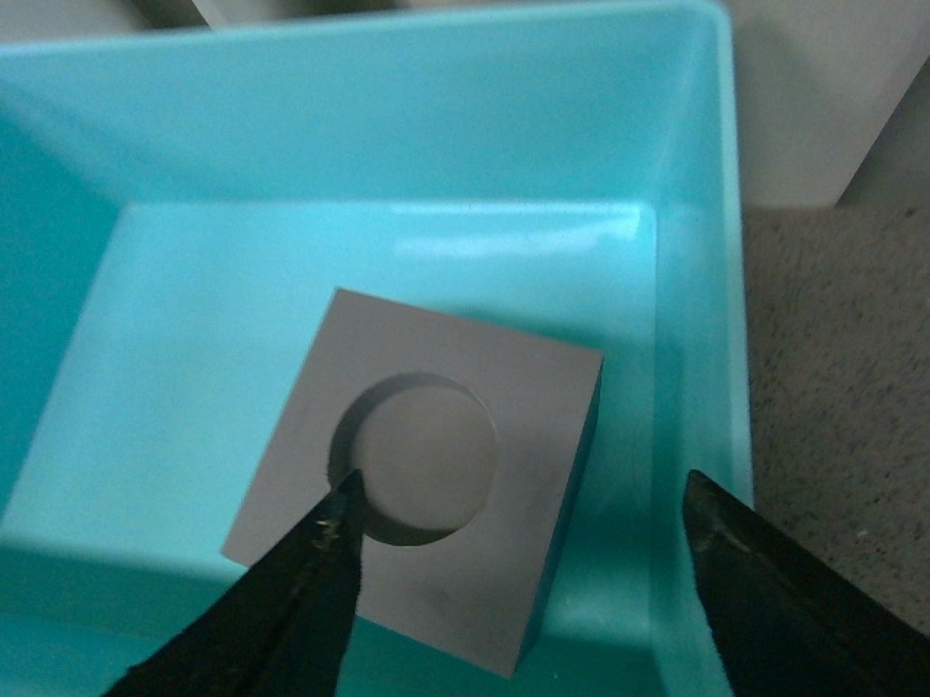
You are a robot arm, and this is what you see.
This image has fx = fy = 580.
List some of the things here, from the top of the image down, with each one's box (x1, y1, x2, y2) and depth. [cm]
turquoise plastic bin: [0, 1, 751, 697]; 32.9 cm
gray square block: [224, 290, 603, 677]; 17.5 cm

